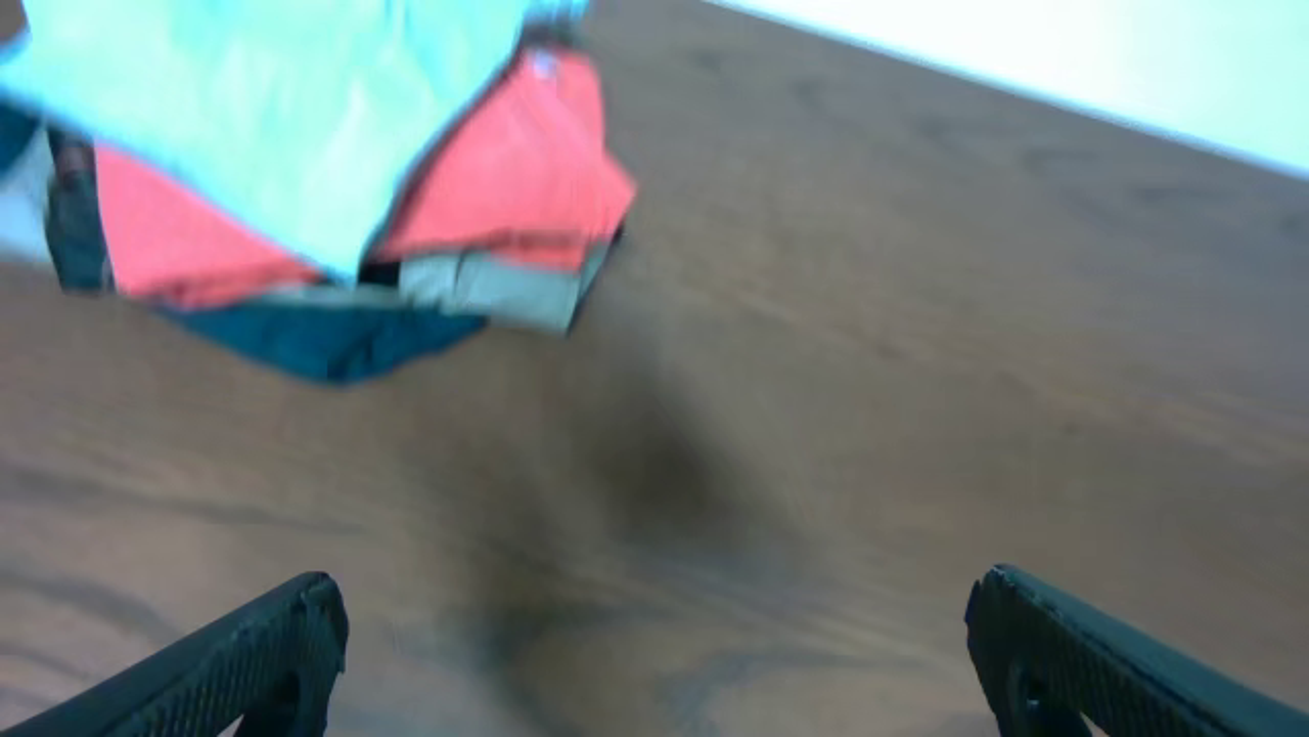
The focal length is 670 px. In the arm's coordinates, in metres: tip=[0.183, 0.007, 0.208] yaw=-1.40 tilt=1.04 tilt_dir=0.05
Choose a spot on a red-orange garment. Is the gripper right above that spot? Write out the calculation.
Red-orange garment: pixel (524, 193)
Spot straight below the gripper: (550, 730)
Error right in the picture: about -0.039 m
Error up in the picture: about 0.210 m
Picture right, in the arm's axes = (cos(yaw), sin(yaw)) = (cos(-1.40), sin(-1.40)) = (0.170, -0.985)
Picture up, in the arm's axes = (-sin(yaw), cos(yaw)) = (0.985, 0.170)
Move = error right * picture right + error up * picture up = -0.039 * (0.170, -0.985) + 0.210 * (0.985, 0.170) = (0.200, 0.074) m
Target = tip + move = (0.183, 0.007) + (0.200, 0.074) = (0.383, 0.081) m
Length of the move = sqrt(0.200^2 + 0.074^2) = 0.213 m
Lined up (within 0.02 m)? 0.213 >= 0.02, so no
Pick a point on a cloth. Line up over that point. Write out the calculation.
Cloth: pixel (283, 101)
Spot straight below the gripper: (550, 730)
Error right in the picture: about -0.133 m
Error up in the picture: about 0.202 m
Picture right, in the arm's axes = (cos(yaw), sin(yaw)) = (cos(-1.40), sin(-1.40)) = (0.170, -0.985)
Picture up, in the arm's axes = (-sin(yaw), cos(yaw)) = (0.985, 0.170)
Move = error right * picture right + error up * picture up = -0.133 * (0.170, -0.985) + 0.202 * (0.985, 0.170) = (0.176, 0.165) m
Target = tip + move = (0.183, 0.007) + (0.176, 0.165) = (0.359, 0.172) m
Length of the move = sqrt(0.176^2 + 0.165^2) = 0.241 m
Lined up before the move (within 0.02 m)? 0.241 >= 0.02, so no
